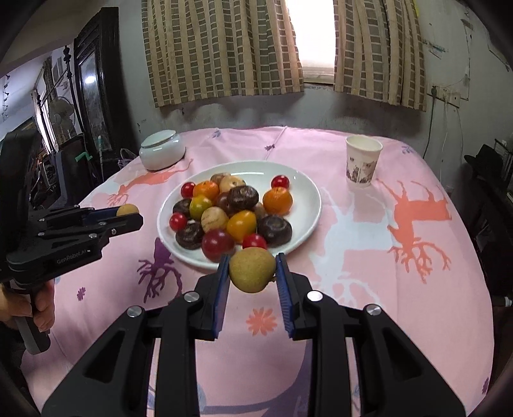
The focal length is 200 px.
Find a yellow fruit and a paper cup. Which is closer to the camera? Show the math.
Yellow fruit: pixel (252, 267), depth ≈ 10.5 cm
Paper cup: pixel (364, 149), depth ≈ 28.1 cm
Depths: 10.5 < 28.1
Answer: yellow fruit
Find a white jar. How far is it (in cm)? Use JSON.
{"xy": [163, 149], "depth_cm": 46.8}
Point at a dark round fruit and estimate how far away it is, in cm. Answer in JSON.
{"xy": [189, 238], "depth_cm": 25.2}
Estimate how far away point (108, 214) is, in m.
0.168
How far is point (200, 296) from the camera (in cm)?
7.7
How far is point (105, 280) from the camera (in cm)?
23.3
